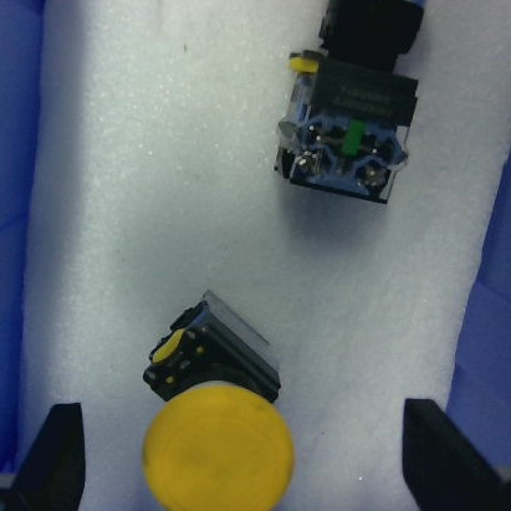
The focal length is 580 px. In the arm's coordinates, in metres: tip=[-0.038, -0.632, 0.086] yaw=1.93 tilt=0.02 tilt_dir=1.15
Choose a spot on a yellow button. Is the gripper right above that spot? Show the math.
Yellow button: at (218, 454)
Going straight down, the gripper lands at: (239, 421)
Gap right in the image ≈ -0.006 m
Gap up in the image ≈ 0.000 m
Image right, in the arm's axes = (cos(yaw), sin(yaw)) = (cos(1.93), sin(1.93)) = (-0.352, 0.936)
Image up, in the arm's axes = (-sin(yaw), cos(yaw)) = (-0.936, -0.352)
Move = gap right × image right + gap up × image up = -0.006 × (-0.352, 0.936) + 0.000 × (-0.936, -0.352) = (0.002, -0.006) m
Goal = tip + move = (-0.038, -0.632) + (0.002, -0.006) = (-0.036, -0.638) m
Length of the move = √(0.002² + (-0.006)²) = 0.006 m
Lined up (within 0.02 m)? 0.006 < 0.02, so yes
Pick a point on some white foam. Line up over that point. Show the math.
White foam: at (179, 14)
Going straight down, the gripper lands at: (239, 421)
Gap right in the image ≈ -0.014 m
Gap up in the image ≈ 0.122 m
Image right, in the arm's axes = (cos(yaw), sin(yaw)) = (cos(1.93), sin(1.93)) = (-0.352, 0.936)
Image up, in the arm's axes = (-sin(yaw), cos(yaw)) = (-0.936, -0.352)
Move = gap right × image right + gap up × image up = -0.014 × (-0.352, 0.936) + 0.122 × (-0.936, -0.352) = (-0.109, -0.056) m
Goal = tip + move = (-0.038, -0.632) + (-0.109, -0.056) = (-0.147, -0.688) m
Length of the move = √((-0.109)² + (-0.056)²) = 0.123 m
Lined up already (within 0.02 m)? 0.123 ≥ 0.02, so no
